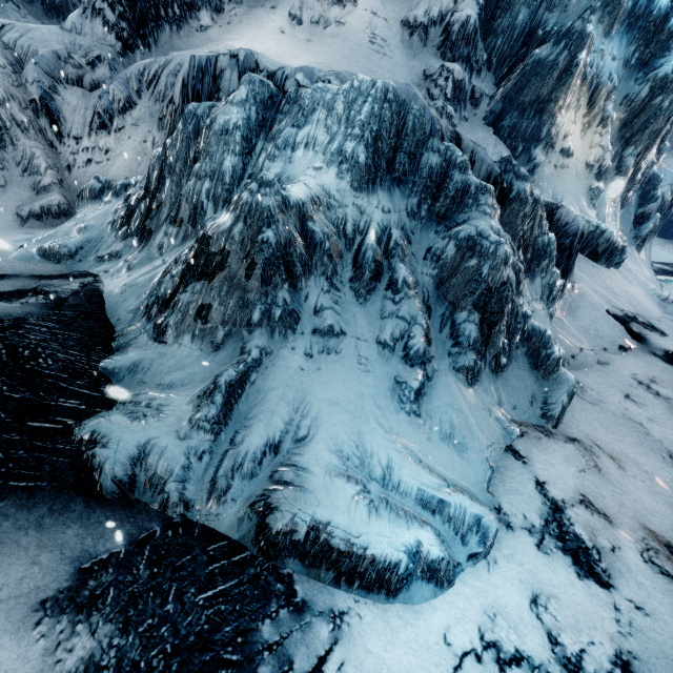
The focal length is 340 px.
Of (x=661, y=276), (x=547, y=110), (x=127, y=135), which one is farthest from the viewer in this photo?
(x=661, y=276)

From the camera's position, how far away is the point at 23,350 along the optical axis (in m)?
4.68

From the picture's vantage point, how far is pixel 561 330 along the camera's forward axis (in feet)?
33.0

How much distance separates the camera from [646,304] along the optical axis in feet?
48.3

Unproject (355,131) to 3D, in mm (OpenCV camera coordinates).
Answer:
(395, -4150, 6828)

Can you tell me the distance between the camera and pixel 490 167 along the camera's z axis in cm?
812

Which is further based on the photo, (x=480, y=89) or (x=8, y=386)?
(x=480, y=89)

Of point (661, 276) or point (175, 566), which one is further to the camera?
point (661, 276)

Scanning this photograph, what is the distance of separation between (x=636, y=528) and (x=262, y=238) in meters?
7.52

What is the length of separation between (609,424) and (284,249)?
326 inches

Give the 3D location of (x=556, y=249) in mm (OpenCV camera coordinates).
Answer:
(6603, -2600, 10086)

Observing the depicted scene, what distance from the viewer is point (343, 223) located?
6543 millimetres

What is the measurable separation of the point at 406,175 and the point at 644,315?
13181mm

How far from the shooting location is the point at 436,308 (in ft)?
22.4

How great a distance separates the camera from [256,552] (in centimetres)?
404

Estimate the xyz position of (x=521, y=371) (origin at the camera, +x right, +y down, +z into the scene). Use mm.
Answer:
(4025, 768, 7340)

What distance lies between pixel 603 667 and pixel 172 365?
22.3 ft

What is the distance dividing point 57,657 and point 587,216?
19576 mm

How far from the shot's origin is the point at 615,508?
18.4 feet

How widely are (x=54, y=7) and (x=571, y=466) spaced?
40.1 m

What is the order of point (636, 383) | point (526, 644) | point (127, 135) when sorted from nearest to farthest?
point (526, 644) → point (636, 383) → point (127, 135)

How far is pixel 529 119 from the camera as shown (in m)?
15.3

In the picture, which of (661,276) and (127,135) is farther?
(661,276)
